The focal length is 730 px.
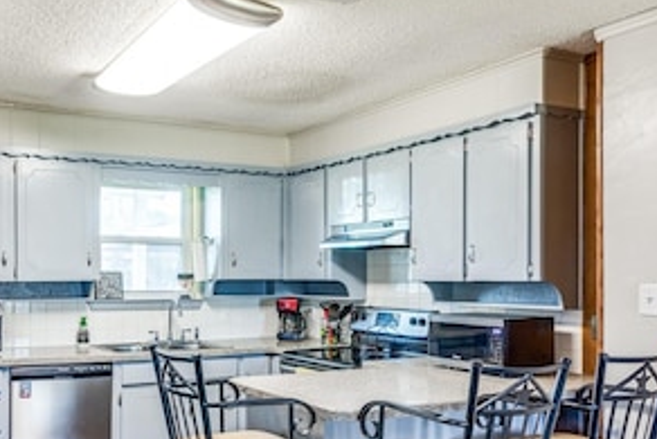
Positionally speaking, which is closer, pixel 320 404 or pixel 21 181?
pixel 320 404

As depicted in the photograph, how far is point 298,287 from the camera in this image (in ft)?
17.6

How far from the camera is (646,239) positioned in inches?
122

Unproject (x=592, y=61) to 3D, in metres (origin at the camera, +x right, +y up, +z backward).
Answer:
(1.18, 0.71, -3.66)

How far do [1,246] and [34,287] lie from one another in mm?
435

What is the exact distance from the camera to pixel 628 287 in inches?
124

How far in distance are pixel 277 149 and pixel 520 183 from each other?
235 cm

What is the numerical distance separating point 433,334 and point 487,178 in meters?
0.84

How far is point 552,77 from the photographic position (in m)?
3.60

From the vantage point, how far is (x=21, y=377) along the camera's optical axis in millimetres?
3727

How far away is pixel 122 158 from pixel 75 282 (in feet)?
2.78

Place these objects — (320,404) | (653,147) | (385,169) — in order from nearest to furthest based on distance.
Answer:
1. (320,404)
2. (653,147)
3. (385,169)

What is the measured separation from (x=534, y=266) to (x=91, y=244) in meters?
2.55

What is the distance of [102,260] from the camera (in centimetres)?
466

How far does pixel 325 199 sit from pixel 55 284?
1.84 metres

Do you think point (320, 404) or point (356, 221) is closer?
point (320, 404)

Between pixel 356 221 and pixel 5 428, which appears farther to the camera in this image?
pixel 356 221

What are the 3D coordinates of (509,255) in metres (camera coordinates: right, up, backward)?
(0.81, -0.18, -3.55)

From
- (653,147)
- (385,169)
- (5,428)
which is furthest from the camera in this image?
(385,169)

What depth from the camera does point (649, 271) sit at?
307 centimetres

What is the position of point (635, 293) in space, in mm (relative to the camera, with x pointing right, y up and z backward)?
(1191, -305, -3117)

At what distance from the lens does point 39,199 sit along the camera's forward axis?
4210 mm

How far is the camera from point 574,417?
3.31 m
